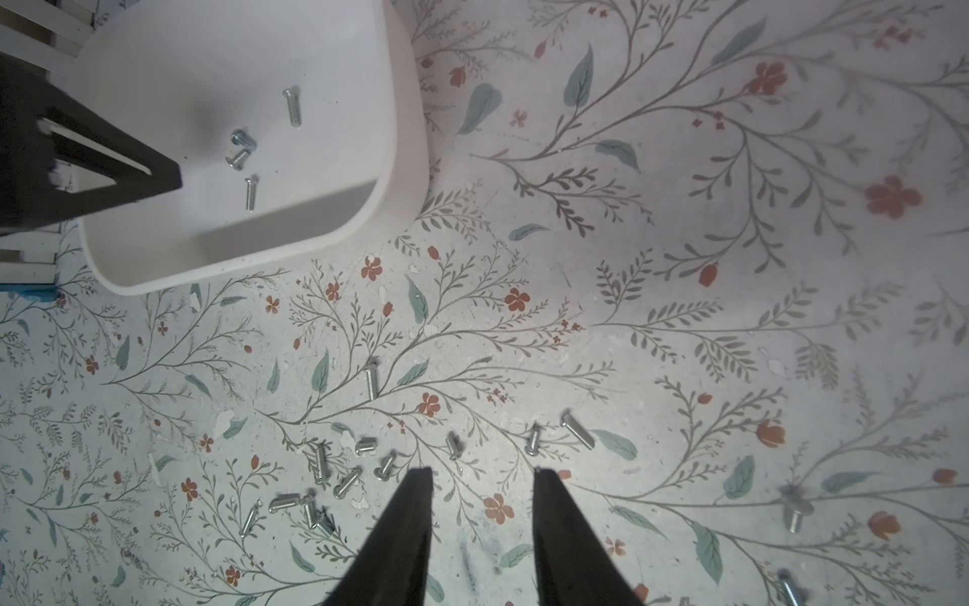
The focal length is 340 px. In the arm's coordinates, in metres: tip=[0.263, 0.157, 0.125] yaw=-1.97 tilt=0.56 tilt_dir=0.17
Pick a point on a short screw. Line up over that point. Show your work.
Short screw: at (536, 430)
Spot straight below the gripper: (542, 387)
Offset right in the picture ≈ -0.003 m
Offset up in the picture ≈ -0.024 m
Picture right, in the arm's axes = (cos(yaw), sin(yaw)) = (cos(-1.97), sin(-1.97)) = (-0.389, -0.921)
Picture up, in the arm's axes = (-sin(yaw), cos(yaw)) = (0.921, -0.389)
Move = offset right × picture right + offset up × picture up = -0.003 × (-0.389, -0.921) + (-0.024) × (0.921, -0.389) = (-0.021, 0.012) m
Goal = tip + move = (0.263, 0.157) + (-0.021, 0.012) = (0.242, 0.169) m
Distance to move = √((-0.021)² + 0.012²) = 0.024 m
Already lined up (within 0.02 m)? 0.024 ≥ 0.02, so no
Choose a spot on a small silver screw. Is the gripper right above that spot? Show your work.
Small silver screw: at (290, 93)
Spot straight below the gripper: (542, 387)
Offset right in the picture ≈ -0.179 m
Offset up in the picture ≈ 0.186 m
Picture right, in the arm's axes = (cos(yaw), sin(yaw)) = (cos(-1.97), sin(-1.97)) = (-0.389, -0.921)
Picture up, in the arm's axes = (-sin(yaw), cos(yaw)) = (0.921, -0.389)
Move = offset right × picture right + offset up × picture up = -0.179 × (-0.389, -0.921) + 0.186 × (0.921, -0.389) = (0.241, 0.093) m
Goal = tip + move = (0.263, 0.157) + (0.241, 0.093) = (0.504, 0.250) m
Distance to move = √(0.241² + 0.093²) = 0.258 m
Lined up (within 0.02 m)? 0.258 ≥ 0.02, so no
